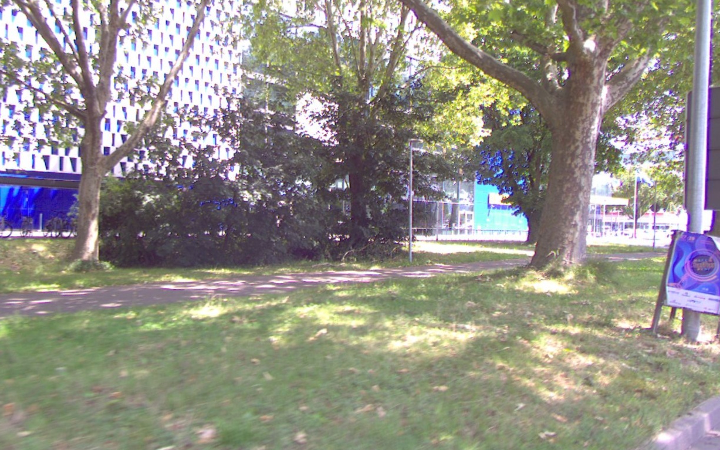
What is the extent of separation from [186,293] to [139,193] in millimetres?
10648

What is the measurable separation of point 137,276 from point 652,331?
1235 centimetres

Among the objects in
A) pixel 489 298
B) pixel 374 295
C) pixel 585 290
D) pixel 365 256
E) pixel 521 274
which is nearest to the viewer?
pixel 489 298

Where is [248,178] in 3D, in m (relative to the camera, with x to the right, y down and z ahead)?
(-4.05, -1.61, 20.74)

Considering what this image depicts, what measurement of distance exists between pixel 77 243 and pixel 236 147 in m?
6.11

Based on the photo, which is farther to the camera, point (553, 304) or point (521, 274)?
point (521, 274)

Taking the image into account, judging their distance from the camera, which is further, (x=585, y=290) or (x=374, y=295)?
(x=585, y=290)

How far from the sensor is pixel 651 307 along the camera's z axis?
8.96 m

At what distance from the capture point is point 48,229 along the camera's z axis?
2401 centimetres

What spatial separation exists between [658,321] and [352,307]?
3711 millimetres

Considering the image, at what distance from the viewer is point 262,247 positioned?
20.5 metres

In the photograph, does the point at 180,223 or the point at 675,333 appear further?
the point at 180,223

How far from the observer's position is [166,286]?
12.9 m

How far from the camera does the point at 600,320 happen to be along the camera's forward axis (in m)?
7.63

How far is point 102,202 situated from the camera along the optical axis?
19889mm

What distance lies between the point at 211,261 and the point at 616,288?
14.5 meters

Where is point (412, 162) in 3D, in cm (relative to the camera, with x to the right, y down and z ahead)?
(191, -228, 2249)

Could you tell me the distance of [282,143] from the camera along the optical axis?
2200cm

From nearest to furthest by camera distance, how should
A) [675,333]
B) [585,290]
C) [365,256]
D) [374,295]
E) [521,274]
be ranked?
[675,333], [374,295], [585,290], [521,274], [365,256]

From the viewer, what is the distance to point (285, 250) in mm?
24670

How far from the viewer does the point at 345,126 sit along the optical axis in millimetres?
26296

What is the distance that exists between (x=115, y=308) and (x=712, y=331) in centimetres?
784

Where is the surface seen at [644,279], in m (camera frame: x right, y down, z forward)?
(5.38, 1.01, 12.14)
